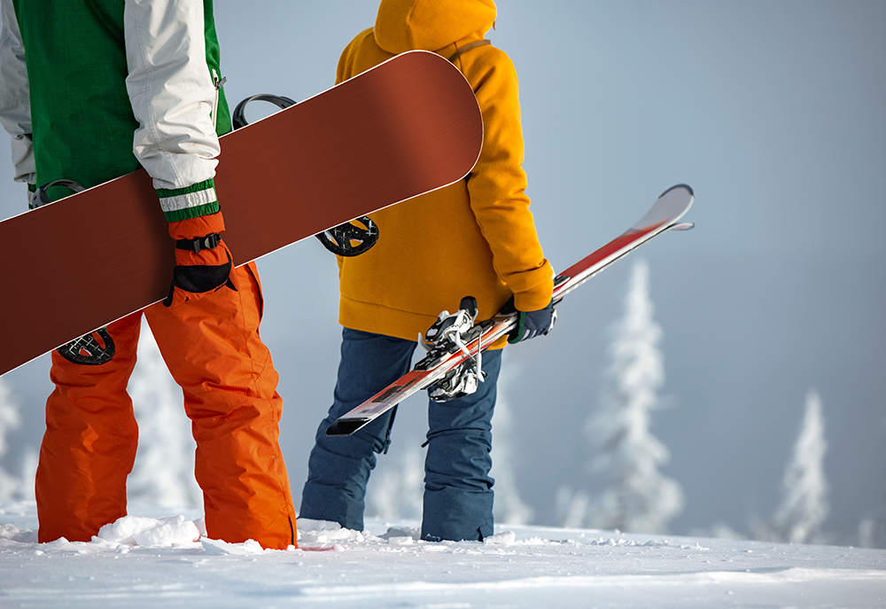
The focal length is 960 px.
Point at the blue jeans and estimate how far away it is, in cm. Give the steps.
Position in the image: (442, 459)
Edges: (334, 399), (492, 500)
Span in pixels = sqrt((492 - 334)**2 + (500 - 399)**2) = 188 px
Real span ~ 54.4 cm
Distance = focal length * real span / span in pixels = 960 * 54.4 / 188 = 277.8 cm
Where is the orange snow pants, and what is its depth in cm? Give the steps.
Position in the image: (209, 404)
Edges: (36, 495), (275, 372)
Span in pixels = sqrt((275 - 36)**2 + (495 - 372)**2) = 269 px
Real span ~ 64.6 cm
Distance = focal length * real span / span in pixels = 960 * 64.6 / 269 = 230.5 cm
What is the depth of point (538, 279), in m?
2.65
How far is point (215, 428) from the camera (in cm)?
228.1
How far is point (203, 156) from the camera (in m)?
2.16
